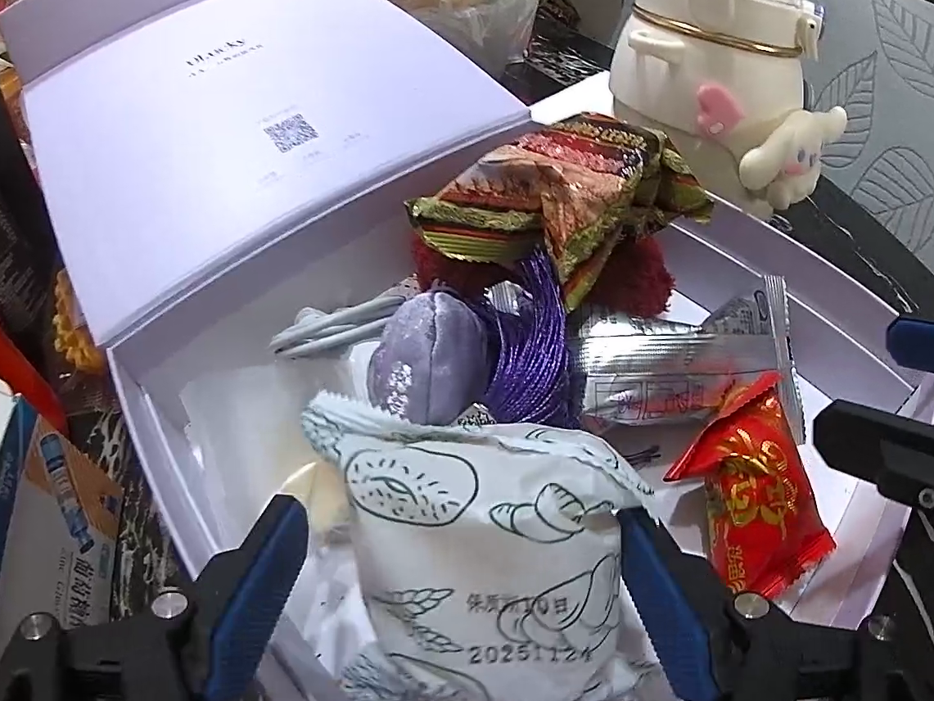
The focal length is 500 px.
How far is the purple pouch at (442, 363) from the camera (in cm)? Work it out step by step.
Physical span ≈ 3.2 cm
Endpoints: (382, 336), (486, 384)
Apparent span = √((486 − 382)² + (384 − 336)²) = 115 px
Distance from the camera = focal length × physical span / apparent span = 500 × 3.2 / 115 = 13.9 cm
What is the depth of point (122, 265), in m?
0.159
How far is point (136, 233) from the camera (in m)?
0.165
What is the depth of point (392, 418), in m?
0.111
